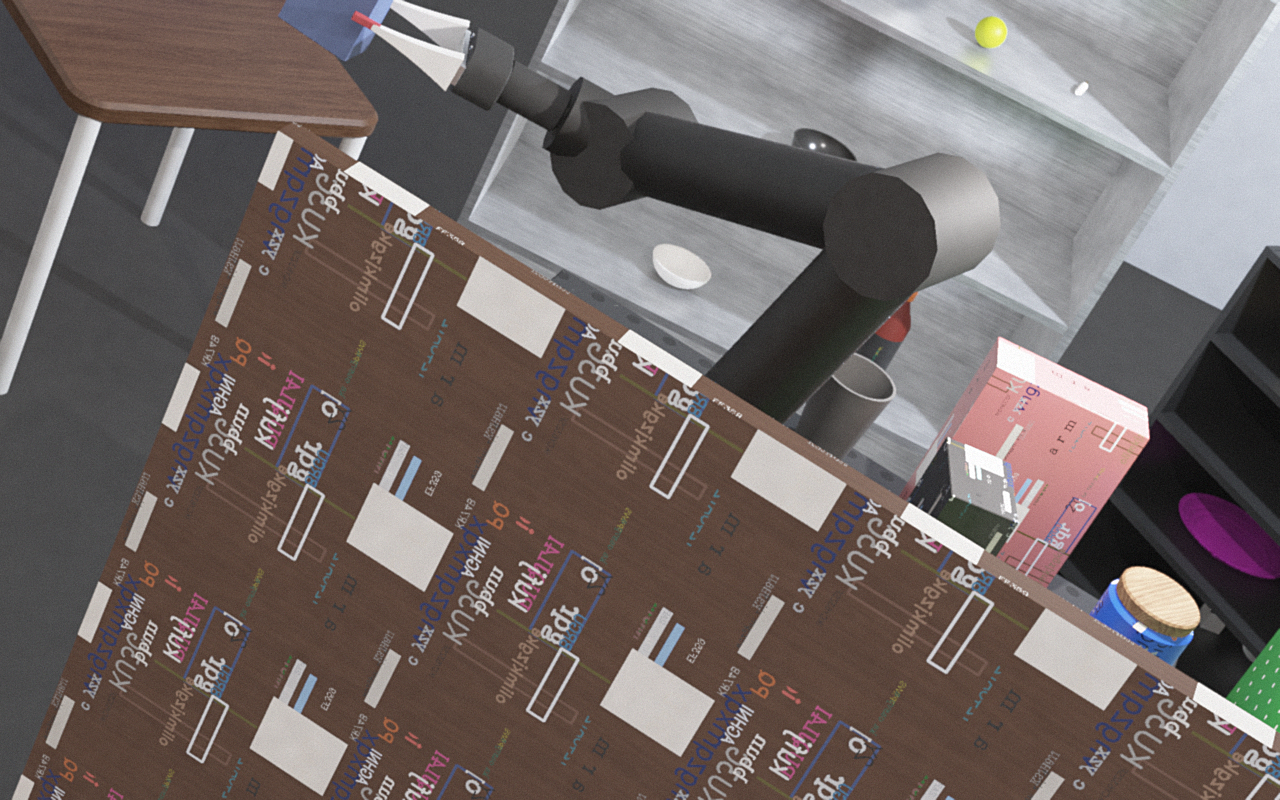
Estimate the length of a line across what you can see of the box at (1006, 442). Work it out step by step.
Physical span ~ 17.0 cm
Endpoints: (953, 409), (1104, 503)
Span in pixels = sqrt((1104 - 953)**2 + (503 - 409)**2) = 178 px
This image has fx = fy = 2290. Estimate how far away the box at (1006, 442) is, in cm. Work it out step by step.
Depth = focal length * physical span / span in pixels = 2290 * 17.0 / 178 = 218.7 cm
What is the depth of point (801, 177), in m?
1.90
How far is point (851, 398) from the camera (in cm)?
223.0
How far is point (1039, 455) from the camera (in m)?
2.18
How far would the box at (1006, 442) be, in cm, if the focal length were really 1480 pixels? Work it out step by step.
Depth = focal length * physical span / span in pixels = 1480 * 17.0 / 178 = 141.3 cm
